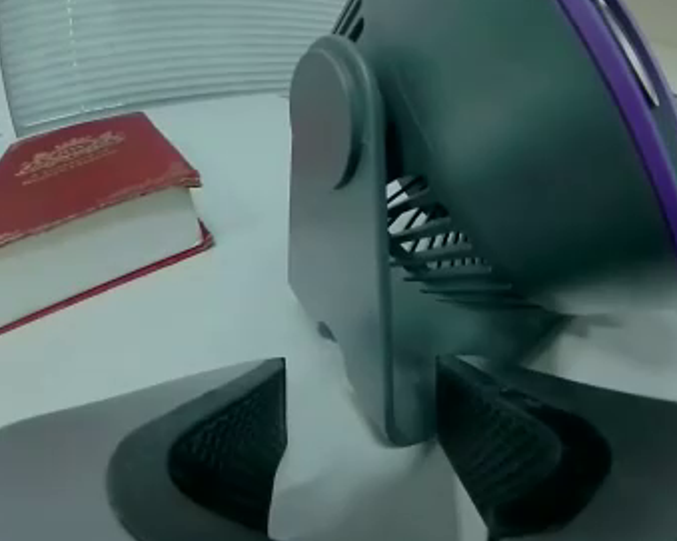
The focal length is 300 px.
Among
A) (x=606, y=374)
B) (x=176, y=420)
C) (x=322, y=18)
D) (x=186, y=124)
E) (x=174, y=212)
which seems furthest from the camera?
(x=322, y=18)

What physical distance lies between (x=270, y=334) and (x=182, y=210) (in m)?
0.095

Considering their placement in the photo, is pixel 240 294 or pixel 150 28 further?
pixel 150 28

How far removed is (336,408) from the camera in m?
0.122

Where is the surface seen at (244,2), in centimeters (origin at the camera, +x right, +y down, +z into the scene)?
(-23.5, -60.7, 52.4)

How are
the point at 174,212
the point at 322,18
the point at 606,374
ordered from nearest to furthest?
1. the point at 606,374
2. the point at 174,212
3. the point at 322,18

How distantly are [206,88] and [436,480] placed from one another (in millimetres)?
800

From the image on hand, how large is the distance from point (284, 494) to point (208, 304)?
0.334 ft

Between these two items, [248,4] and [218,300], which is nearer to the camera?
[218,300]

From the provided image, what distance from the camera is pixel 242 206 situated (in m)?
0.243

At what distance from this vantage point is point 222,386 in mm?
74

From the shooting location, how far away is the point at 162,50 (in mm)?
509

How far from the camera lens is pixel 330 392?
0.417 ft

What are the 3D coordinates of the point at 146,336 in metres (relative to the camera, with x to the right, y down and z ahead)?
(-0.097, 0.036, 0.143)

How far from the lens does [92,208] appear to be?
14.0 centimetres

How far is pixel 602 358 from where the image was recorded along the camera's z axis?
12.9 cm

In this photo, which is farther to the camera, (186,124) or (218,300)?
(186,124)

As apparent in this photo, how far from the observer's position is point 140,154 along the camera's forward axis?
7.89 inches

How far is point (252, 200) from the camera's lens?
0.817 feet

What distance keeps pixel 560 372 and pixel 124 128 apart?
0.411 m

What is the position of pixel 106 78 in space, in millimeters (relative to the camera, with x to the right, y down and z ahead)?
(-508, -382, 482)

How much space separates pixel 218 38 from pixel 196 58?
0.229ft

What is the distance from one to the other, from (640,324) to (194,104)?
786 mm
